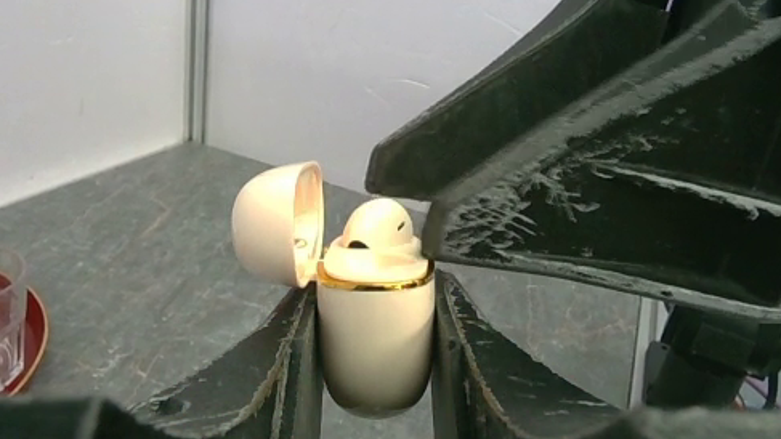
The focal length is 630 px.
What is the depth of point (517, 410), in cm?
7.4
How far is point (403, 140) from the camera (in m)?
0.158
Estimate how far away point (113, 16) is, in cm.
83.1
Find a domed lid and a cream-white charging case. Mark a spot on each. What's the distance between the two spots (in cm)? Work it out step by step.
Domed lid: pixel (279, 207), depth ≈ 11.0 cm
Cream-white charging case: pixel (376, 292), depth ≈ 10.8 cm
Offset in the image plane ≈ 2.2 cm
Depth offset = 11.0 − 10.8 = 0.2 cm
Straight-line distance = √(offset in the image plane² + depth offset²) = √(2.2² + 0.2²) = 2.2 cm
